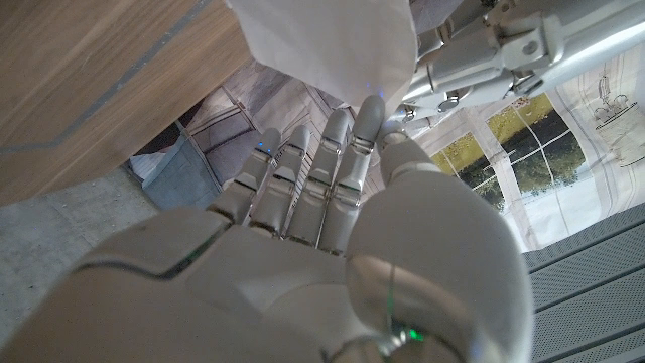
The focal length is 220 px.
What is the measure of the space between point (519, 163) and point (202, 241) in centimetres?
73.1

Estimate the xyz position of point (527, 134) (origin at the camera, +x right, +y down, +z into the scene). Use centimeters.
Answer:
(49.7, -12.5, 55.4)

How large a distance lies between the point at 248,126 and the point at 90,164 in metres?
0.359

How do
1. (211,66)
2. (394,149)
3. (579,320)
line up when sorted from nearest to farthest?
(394,149) → (211,66) → (579,320)

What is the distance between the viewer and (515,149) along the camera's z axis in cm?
56.0

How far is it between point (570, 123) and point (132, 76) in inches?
35.87

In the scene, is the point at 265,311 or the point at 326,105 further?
the point at 326,105

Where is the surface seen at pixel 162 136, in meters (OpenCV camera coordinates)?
(-0.463, -0.138, 0.632)

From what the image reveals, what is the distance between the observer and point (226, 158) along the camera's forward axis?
63.4cm

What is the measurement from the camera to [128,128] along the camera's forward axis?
0.476 meters

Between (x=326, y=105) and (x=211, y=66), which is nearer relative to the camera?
(x=211, y=66)

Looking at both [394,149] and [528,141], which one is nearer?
[394,149]

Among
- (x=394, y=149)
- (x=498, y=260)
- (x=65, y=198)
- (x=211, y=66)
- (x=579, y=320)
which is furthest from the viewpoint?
(x=579, y=320)

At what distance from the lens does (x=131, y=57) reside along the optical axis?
308mm

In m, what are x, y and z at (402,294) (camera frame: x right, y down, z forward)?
(0.015, 0.019, 0.044)

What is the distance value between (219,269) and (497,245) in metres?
0.068

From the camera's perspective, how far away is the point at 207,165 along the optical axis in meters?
0.645

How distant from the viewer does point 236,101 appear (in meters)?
0.594

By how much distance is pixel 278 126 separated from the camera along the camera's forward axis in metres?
0.611

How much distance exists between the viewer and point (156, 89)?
1.350ft

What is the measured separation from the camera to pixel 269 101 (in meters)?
0.593

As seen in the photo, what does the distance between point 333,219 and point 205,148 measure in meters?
0.629

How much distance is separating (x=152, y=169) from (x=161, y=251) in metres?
0.770
